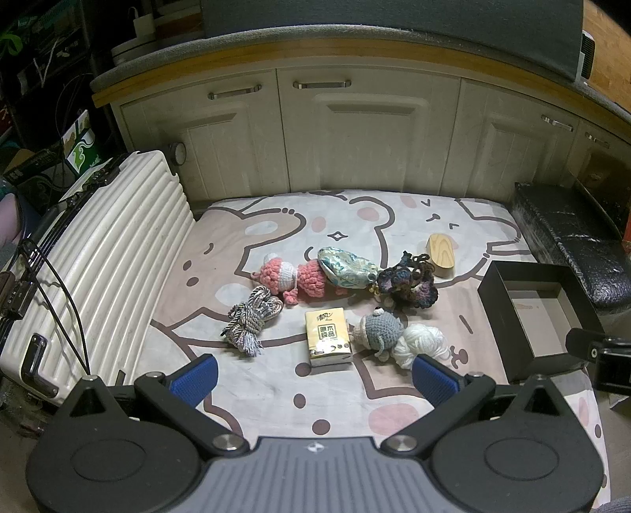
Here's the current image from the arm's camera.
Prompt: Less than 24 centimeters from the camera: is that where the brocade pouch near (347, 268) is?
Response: No

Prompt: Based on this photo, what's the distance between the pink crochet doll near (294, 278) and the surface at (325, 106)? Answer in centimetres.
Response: 34.0 centimeters

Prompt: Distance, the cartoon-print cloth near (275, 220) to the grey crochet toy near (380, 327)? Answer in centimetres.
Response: 33.8 centimeters

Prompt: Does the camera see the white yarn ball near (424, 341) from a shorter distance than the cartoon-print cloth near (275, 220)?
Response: Yes

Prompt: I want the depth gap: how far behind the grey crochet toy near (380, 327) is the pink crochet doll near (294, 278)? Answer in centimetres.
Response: 8.3 centimeters

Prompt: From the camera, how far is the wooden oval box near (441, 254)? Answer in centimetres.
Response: 47.3 centimeters

